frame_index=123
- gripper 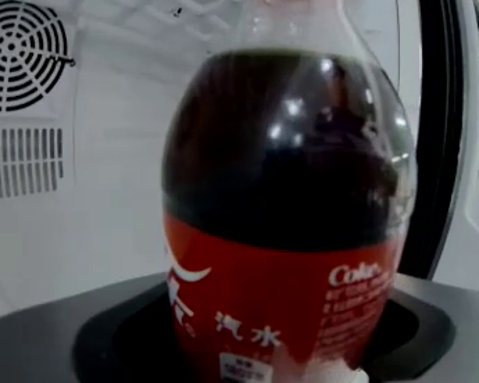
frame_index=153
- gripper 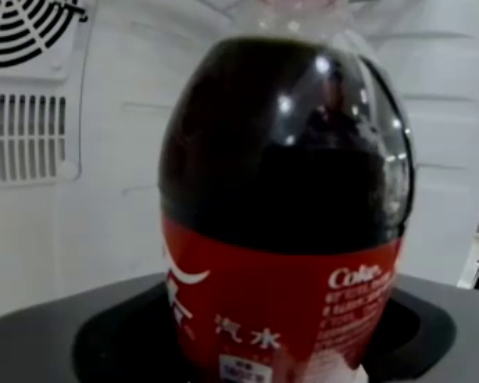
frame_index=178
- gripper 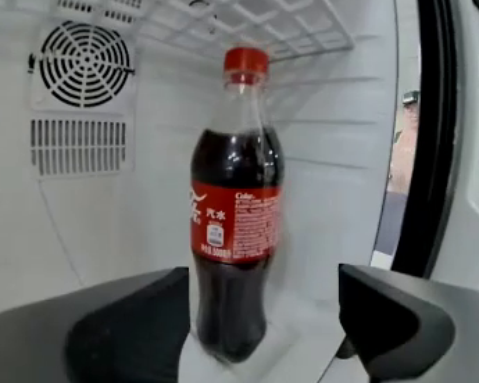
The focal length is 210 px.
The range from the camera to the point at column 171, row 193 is 255 millimetres.
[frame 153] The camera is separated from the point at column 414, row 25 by 76 millimetres.
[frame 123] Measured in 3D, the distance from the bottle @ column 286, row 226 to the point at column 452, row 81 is 176 millimetres.
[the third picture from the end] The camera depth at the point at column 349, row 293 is 50 millimetres.
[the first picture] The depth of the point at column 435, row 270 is 137 millimetres.
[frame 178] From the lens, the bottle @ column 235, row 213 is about 120 millimetres away.
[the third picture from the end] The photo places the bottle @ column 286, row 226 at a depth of 48 millimetres.
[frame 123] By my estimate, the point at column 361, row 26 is 114 millimetres from the camera.
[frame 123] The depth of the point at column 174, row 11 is 172 millimetres.
